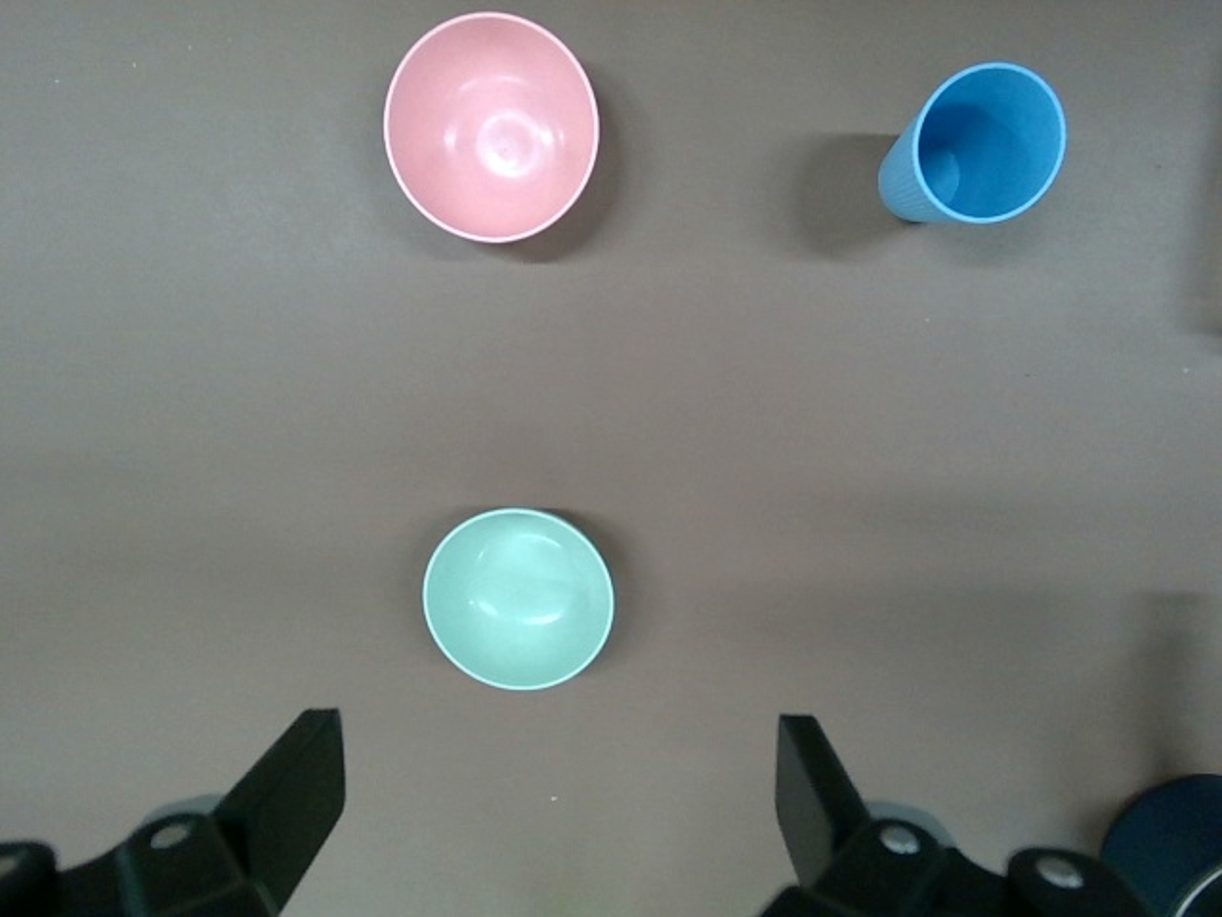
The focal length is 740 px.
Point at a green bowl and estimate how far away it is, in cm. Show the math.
Pixel: (520, 597)
Endpoints: (424, 598), (611, 598)
Span in the image = 611 - 424 = 187 px
Physical span ~ 13.4 cm
Depth = focal length * physical span / span in the image = 740 * 13.4 / 187 = 53.0 cm
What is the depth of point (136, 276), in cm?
54.0
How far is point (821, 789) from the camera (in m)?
0.118
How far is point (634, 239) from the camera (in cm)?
52.1
